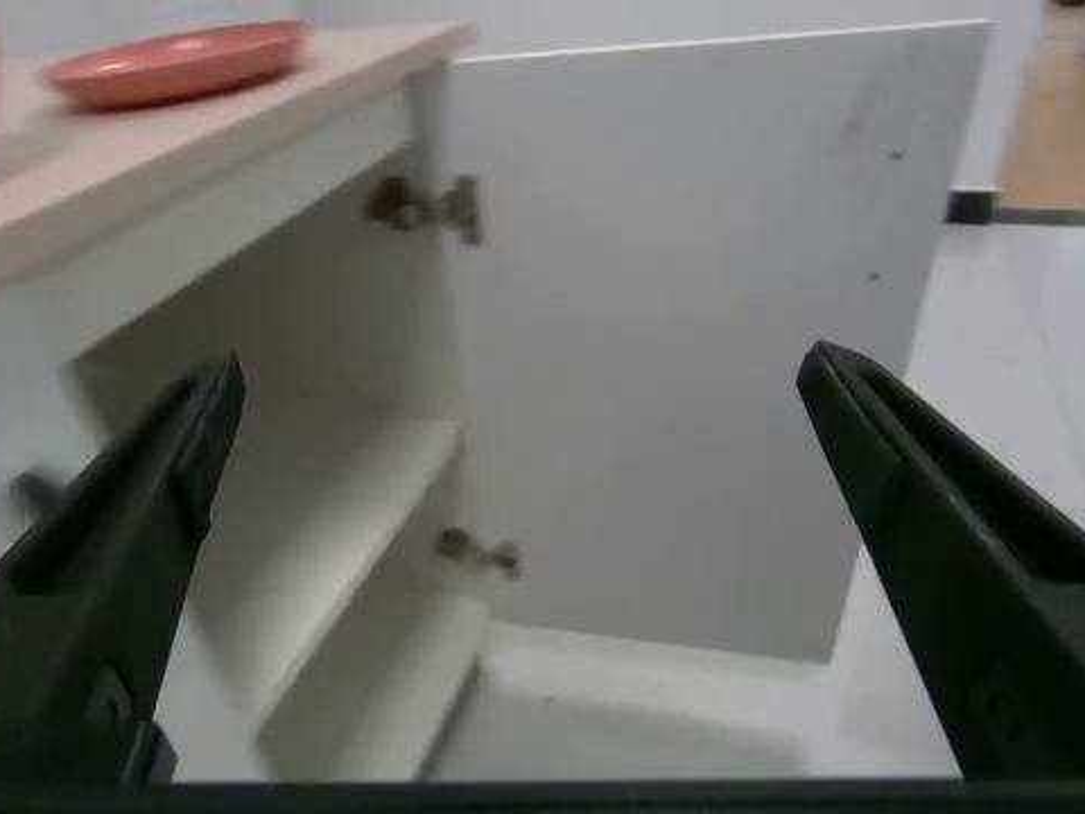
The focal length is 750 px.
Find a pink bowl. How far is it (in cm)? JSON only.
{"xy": [263, 53], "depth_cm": 46.9}
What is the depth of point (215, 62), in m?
0.446
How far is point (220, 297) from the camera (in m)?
0.765
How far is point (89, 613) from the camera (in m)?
0.078
